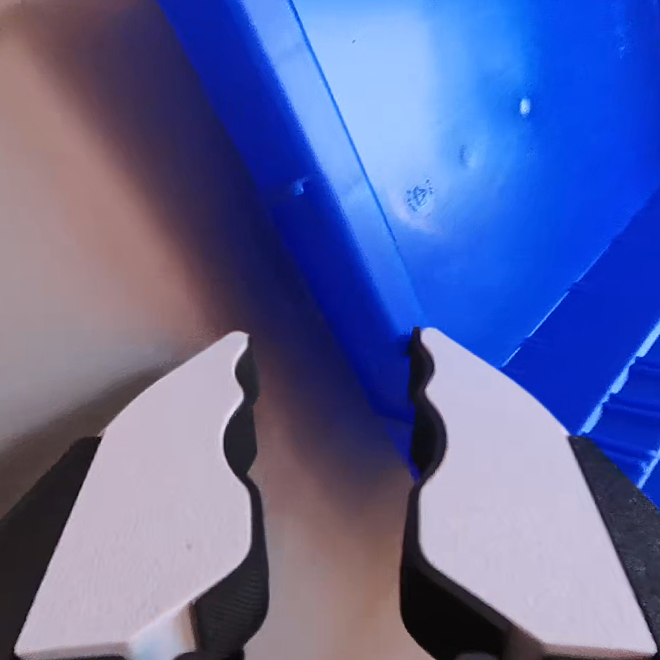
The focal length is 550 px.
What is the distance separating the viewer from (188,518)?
0.076 meters

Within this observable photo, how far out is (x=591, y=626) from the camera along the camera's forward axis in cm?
6.1

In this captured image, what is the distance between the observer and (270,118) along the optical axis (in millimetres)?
120

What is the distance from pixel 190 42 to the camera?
122mm

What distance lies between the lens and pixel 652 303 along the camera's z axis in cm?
24.1

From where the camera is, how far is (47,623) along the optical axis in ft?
0.204

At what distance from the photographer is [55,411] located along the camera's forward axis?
14.1 cm

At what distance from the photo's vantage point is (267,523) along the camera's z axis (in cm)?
18.4

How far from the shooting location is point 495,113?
0.758 ft
